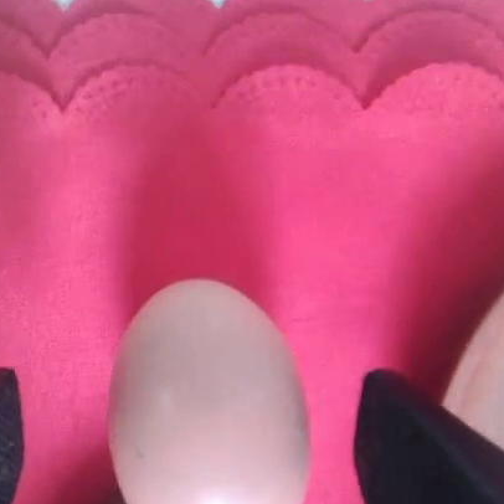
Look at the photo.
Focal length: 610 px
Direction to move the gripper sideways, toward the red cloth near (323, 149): right.
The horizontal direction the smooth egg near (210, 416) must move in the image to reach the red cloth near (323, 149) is right.
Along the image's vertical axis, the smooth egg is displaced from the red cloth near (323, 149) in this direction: down.
